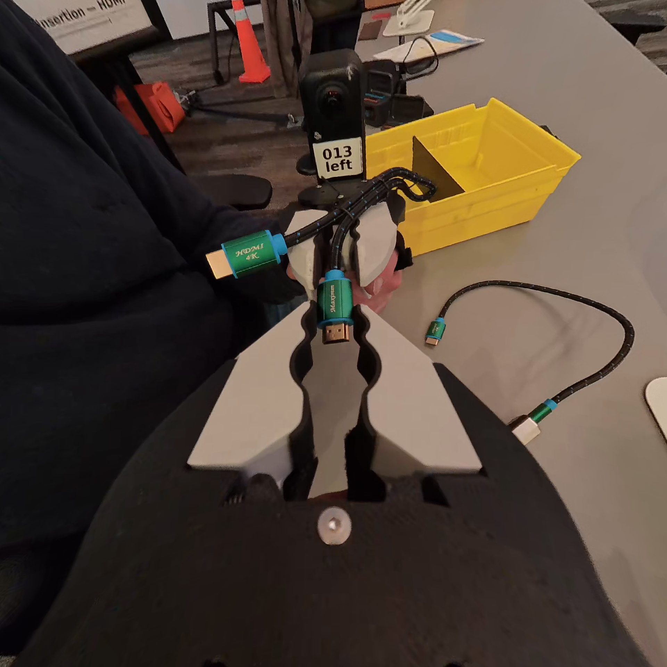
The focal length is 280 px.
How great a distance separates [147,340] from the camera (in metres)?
0.26

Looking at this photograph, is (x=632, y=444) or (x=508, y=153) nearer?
(x=632, y=444)

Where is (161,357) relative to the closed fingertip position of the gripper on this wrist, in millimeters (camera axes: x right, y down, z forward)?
(-165, 38, 115)

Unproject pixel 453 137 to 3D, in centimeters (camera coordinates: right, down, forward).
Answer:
(21.8, -35.6, 50.7)

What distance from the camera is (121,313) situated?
0.25m

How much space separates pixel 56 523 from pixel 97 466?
0.145 ft

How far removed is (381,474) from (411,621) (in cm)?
3.5

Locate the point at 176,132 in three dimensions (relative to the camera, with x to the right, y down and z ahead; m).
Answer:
(-1.411, -1.801, 2.512)

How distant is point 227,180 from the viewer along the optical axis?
0.51 m

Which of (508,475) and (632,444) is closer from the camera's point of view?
(508,475)

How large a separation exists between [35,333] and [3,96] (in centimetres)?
16.4

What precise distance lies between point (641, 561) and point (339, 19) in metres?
2.38

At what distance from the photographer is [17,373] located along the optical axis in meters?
0.18

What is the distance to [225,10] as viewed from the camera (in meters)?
2.82

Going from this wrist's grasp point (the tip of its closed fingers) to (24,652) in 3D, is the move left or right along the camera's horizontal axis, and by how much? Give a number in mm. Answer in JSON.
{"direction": "left", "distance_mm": 44}

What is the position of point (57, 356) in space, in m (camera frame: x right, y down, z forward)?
(-0.197, 0.016, 0.199)

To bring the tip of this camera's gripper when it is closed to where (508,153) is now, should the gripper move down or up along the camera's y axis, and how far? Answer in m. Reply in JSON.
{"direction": "up", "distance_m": 0.290}

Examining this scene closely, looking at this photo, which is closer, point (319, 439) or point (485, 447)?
point (485, 447)

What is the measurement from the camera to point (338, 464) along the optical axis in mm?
319

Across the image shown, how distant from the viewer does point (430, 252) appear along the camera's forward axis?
463 mm

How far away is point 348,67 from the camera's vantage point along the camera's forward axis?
0.18m

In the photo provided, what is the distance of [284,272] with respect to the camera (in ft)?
1.17

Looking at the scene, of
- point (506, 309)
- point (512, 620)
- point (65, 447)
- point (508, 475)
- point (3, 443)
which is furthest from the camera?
point (506, 309)

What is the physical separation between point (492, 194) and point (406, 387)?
16.18 inches

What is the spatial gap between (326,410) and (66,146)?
0.34 meters

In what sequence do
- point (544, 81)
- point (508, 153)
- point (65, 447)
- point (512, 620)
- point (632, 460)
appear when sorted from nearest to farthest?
point (512, 620), point (65, 447), point (632, 460), point (508, 153), point (544, 81)

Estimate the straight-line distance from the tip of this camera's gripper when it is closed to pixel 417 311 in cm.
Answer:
28.4
